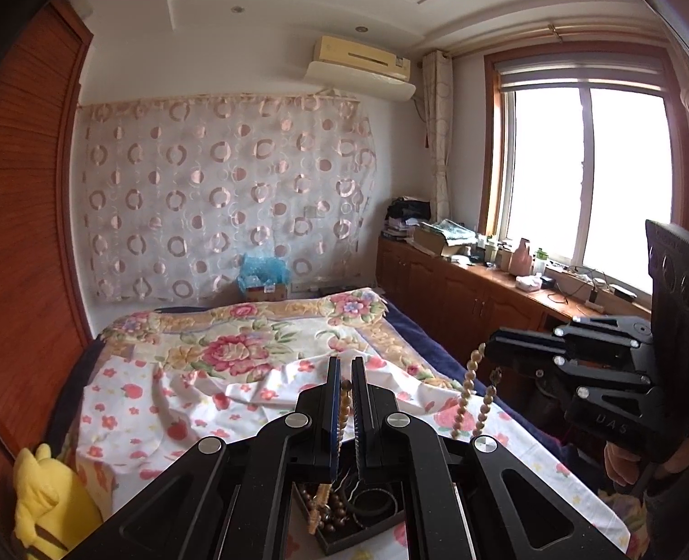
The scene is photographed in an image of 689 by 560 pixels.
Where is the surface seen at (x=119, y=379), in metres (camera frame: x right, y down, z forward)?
(-0.769, 0.322, 0.675)

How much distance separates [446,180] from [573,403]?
88.95 inches

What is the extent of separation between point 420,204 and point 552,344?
215.7 centimetres

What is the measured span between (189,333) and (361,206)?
5.146 feet

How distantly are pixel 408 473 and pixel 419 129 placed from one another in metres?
2.60

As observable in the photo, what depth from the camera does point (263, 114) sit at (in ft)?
5.44

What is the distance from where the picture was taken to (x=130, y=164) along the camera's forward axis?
1.36 m

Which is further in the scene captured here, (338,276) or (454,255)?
(338,276)

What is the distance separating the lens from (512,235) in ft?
5.89

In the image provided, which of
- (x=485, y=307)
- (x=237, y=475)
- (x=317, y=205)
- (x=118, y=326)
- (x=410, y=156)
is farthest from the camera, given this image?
(x=410, y=156)

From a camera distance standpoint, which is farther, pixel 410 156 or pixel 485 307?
pixel 410 156

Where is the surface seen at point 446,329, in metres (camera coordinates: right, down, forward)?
(0.658, 0.316, 1.710)

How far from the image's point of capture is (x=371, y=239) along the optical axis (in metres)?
2.32

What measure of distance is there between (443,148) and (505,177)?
0.53 m

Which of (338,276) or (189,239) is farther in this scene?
(338,276)

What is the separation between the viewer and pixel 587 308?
105.1cm

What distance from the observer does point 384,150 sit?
83.38 inches

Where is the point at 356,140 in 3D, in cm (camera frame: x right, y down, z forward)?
(9.5, -108.1, 198.2)

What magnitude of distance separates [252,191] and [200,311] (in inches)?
37.86

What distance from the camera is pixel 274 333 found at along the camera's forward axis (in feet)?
3.88

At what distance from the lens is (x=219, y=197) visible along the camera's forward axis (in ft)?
5.68

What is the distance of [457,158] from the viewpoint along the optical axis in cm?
194.4

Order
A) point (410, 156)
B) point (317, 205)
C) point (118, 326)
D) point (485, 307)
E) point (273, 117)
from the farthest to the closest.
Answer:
point (410, 156)
point (317, 205)
point (273, 117)
point (485, 307)
point (118, 326)
